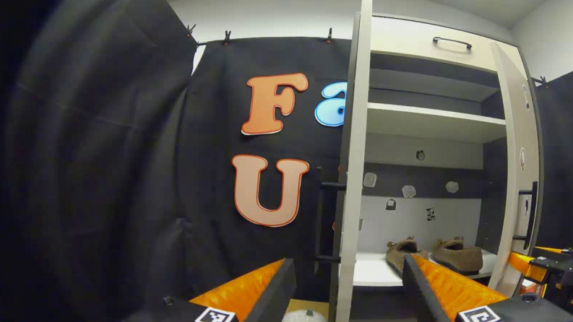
Taking depth into account, what's the distance between the point at (487, 17) and the point at (213, 56) (centimetres)?
Answer: 255.1
Estimate depth: the point at (321, 57). (in centimetres)
Answer: 95.5
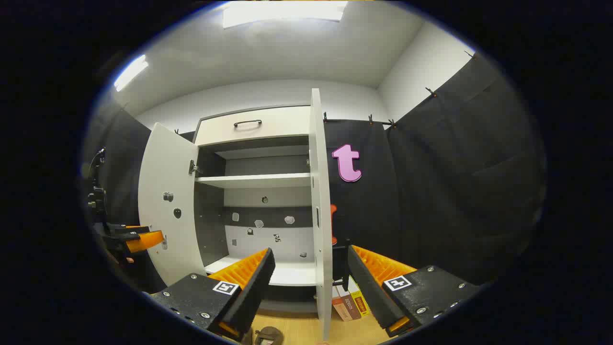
Taking depth into account, what's the distance between the point at (330, 79) and the point at (216, 91) (centimetres)?
Answer: 200.5
Estimate depth: the point at (191, 92). (in centimetres)
Answer: 188.4
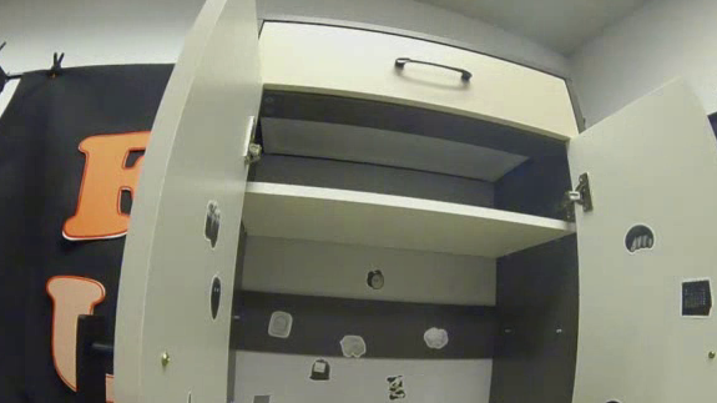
Taking depth into account, what's the distance between the point at (422, 268) and the point at (383, 260) (centimetres)?
Answer: 7.6
Estimate depth: the point at (365, 292). (in centimetres)
Answer: 70.1
